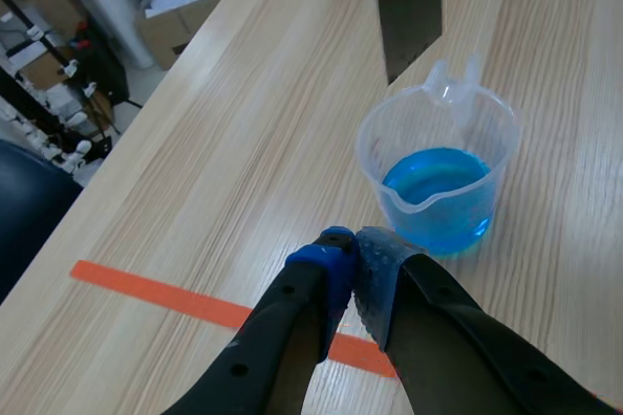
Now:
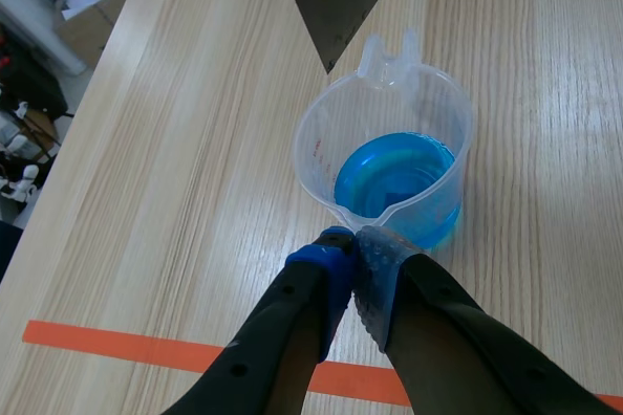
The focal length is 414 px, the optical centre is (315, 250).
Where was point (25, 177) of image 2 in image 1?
[78, 151]
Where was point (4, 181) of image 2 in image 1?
[58, 151]
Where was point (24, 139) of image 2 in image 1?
[84, 117]
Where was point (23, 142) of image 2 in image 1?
[82, 119]
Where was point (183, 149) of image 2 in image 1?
[246, 135]
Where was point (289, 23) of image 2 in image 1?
[362, 45]
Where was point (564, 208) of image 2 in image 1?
[586, 238]
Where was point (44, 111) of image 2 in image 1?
[109, 95]
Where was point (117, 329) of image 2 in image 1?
[158, 279]
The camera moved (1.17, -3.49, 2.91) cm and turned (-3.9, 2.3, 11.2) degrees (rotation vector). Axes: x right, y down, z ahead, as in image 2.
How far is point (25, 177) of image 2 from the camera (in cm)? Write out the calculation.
Match in image 1: (78, 151)
Lens distortion: small
Corrected for the turn = (78, 151) rotated by (3.9, -2.3, -11.2) degrees = (33, 170)
Disparity in x = 33 - 25 = 8 px, too small to triangulate
Depth ≈ 156.6 cm
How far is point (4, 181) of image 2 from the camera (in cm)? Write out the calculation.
Match in image 1: (58, 151)
Lens distortion: small
Corrected for the turn = (58, 151) rotated by (3.9, -2.3, -11.2) degrees = (12, 174)
Disparity in x = 12 - 4 = 8 px, too small to triangulate
Depth ≈ 155.8 cm
